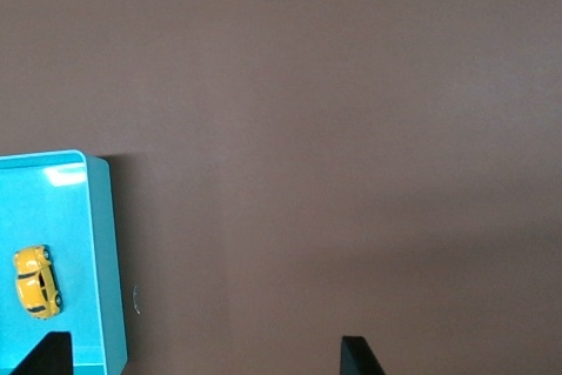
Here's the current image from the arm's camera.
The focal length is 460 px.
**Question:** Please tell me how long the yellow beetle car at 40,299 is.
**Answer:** 10.3 cm

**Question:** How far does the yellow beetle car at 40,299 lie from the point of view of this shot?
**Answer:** 63.9 cm

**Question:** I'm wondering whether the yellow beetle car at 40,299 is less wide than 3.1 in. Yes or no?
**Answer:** yes

